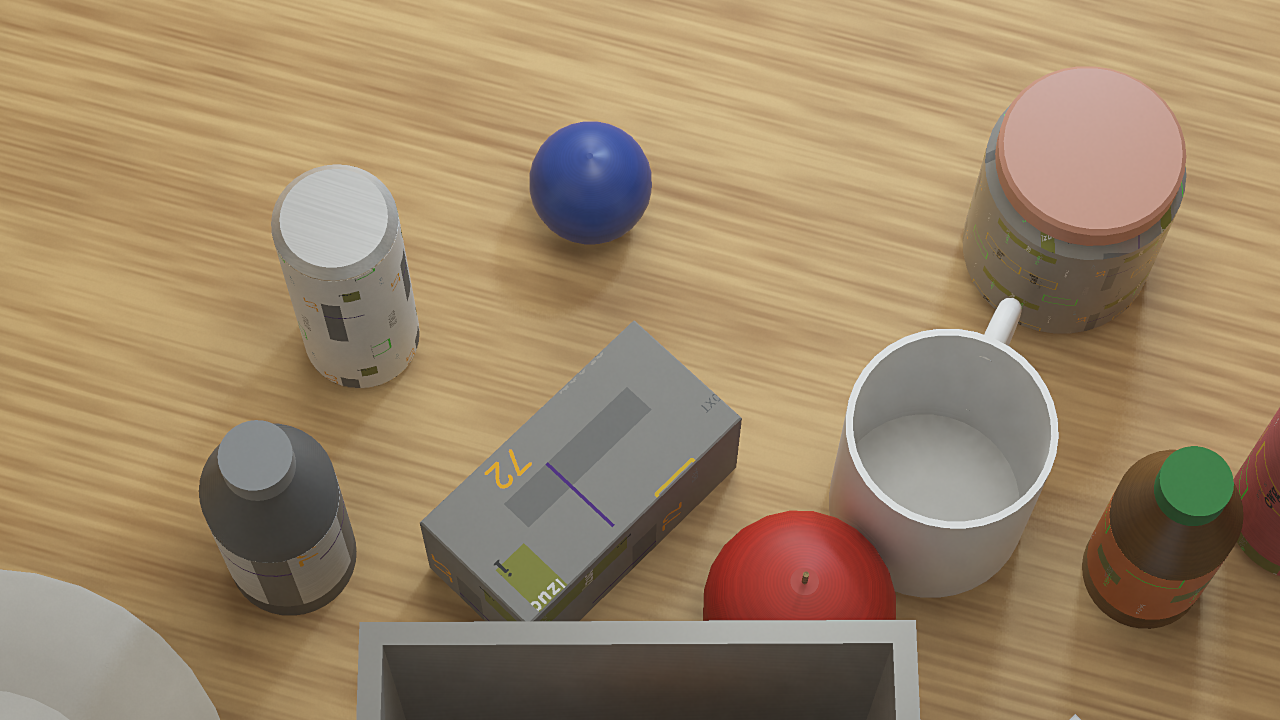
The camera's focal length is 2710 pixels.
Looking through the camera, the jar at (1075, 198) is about 1.156 meters away.
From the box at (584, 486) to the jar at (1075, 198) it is 0.243 meters.
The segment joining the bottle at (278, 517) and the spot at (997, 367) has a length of 0.311 meters.
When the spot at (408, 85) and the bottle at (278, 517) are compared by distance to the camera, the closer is the bottle at (278, 517).
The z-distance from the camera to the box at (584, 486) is 1.154 meters.
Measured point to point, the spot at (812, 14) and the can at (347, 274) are 0.311 meters apart.
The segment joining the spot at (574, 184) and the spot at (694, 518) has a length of 0.160 meters.
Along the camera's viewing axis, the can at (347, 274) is 1.119 meters out.
